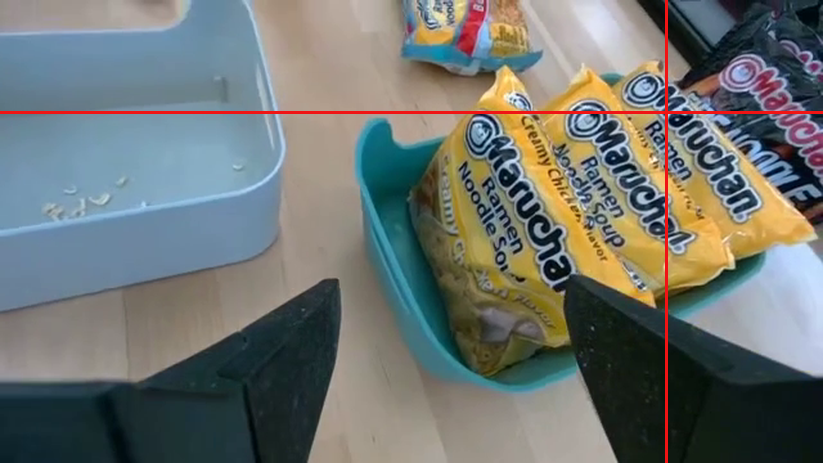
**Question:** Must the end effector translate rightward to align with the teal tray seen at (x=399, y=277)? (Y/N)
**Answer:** N

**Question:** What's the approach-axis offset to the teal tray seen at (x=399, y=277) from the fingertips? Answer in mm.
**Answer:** 62 mm

